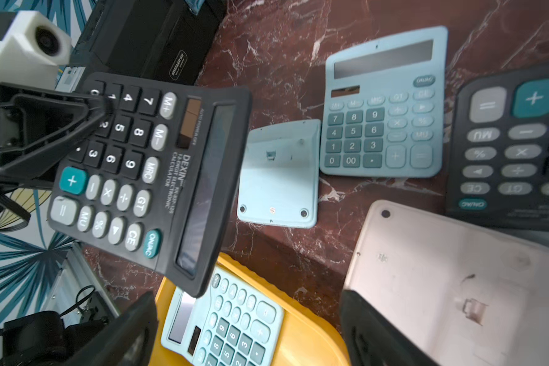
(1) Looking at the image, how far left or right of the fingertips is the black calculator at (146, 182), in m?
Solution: It's 0.068 metres to the left.
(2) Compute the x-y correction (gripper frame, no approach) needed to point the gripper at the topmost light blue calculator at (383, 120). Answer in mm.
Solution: You'd move 154 millimetres to the right and 41 millimetres up.
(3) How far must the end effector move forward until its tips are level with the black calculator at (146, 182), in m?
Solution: Something like 0.060 metres.
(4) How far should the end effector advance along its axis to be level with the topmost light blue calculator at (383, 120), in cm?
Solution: That'd be 18.1 centimetres.
